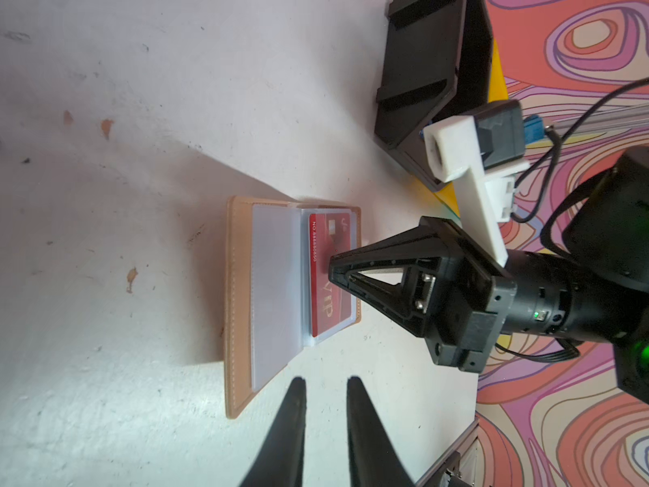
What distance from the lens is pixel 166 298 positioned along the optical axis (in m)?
0.138

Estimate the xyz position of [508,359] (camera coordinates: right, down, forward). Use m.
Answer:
(0.471, 0.277, 0.690)

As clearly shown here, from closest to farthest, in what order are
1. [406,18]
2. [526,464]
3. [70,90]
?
[70,90]
[406,18]
[526,464]

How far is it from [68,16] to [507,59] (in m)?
0.734

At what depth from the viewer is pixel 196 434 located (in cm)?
15.4

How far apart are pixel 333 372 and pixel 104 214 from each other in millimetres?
202

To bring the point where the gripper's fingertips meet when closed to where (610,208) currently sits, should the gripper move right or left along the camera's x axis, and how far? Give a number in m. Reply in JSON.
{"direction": "right", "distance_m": 0.172}

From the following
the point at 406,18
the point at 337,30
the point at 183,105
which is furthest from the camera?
the point at 406,18

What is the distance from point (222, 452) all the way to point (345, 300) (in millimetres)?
129

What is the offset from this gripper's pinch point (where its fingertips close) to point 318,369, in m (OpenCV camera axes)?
(-0.005, 0.048, 0.134)

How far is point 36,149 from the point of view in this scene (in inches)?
4.00

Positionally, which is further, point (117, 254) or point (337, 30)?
point (337, 30)

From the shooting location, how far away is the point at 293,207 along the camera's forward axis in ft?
0.616

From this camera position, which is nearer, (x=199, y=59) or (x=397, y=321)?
(x=199, y=59)

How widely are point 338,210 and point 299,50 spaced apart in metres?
0.111

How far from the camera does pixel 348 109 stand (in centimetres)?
23.8

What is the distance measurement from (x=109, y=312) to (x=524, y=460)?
88.7 cm

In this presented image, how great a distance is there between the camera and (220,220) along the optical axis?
155 mm

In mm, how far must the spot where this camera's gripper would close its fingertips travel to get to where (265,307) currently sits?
77

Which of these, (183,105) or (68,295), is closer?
(68,295)

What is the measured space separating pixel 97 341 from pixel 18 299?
0.100 ft

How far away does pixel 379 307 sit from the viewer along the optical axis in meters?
0.206

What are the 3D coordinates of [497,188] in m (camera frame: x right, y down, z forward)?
(0.103, -0.031, 0.160)

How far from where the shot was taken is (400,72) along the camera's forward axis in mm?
260

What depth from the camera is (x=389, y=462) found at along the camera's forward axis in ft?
0.198

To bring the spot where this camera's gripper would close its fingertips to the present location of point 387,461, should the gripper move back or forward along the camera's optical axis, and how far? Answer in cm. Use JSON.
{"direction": "back", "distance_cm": 3.4}

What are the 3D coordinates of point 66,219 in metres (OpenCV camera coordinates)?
(-0.103, -0.009, 0.109)
